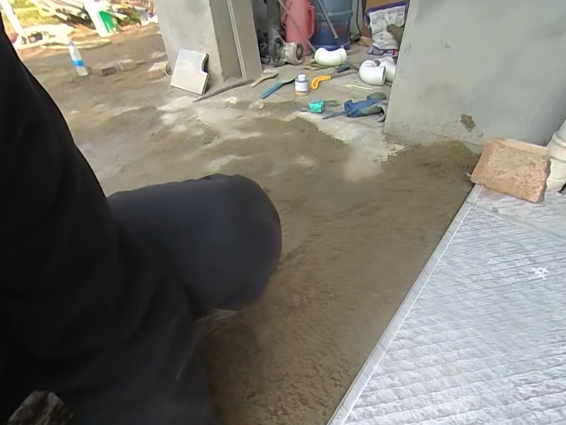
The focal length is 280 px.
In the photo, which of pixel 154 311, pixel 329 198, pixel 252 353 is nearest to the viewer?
pixel 154 311

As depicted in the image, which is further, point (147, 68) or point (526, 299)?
point (147, 68)

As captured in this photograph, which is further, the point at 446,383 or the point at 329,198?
the point at 329,198

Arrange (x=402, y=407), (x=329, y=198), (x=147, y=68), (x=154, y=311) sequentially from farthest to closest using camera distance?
(x=147, y=68)
(x=329, y=198)
(x=402, y=407)
(x=154, y=311)

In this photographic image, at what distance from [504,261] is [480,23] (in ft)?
2.063

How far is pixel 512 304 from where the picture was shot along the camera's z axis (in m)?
0.487

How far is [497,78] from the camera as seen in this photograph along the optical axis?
2.518 feet

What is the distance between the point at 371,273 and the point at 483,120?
63.7cm

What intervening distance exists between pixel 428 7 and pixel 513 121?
0.402 m

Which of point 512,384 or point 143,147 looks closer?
point 512,384

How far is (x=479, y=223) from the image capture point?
2.066 feet

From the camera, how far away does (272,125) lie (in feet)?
3.954

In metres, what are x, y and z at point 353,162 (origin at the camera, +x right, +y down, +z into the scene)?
(0.248, -0.176, 0.992)

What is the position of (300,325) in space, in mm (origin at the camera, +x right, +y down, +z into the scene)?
(30, 195, 488)

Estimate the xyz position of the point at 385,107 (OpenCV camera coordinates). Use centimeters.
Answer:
(39.7, -40.4, 109.7)

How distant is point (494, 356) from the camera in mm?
427

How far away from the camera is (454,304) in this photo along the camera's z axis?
0.490m

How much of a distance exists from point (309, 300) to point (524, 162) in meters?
0.576

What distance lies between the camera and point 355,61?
1.684 metres

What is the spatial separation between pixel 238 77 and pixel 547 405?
1.569 meters

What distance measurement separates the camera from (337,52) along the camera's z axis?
5.191ft

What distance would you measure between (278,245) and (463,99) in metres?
0.846

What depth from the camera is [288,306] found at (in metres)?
0.515
